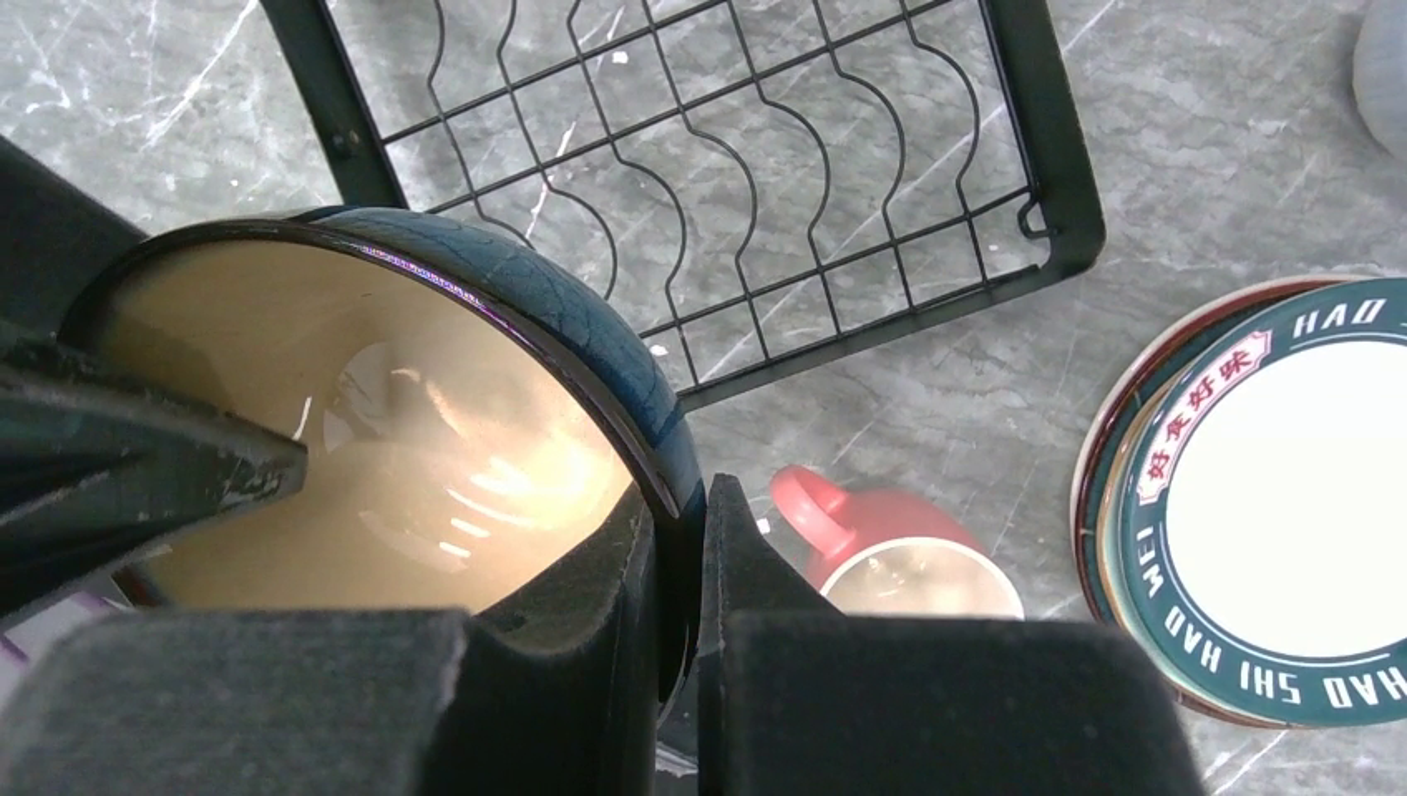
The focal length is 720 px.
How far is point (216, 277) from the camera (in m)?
0.125
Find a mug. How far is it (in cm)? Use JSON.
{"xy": [901, 563], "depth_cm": 28.6}
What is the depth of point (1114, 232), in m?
0.344
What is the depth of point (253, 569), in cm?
16.1
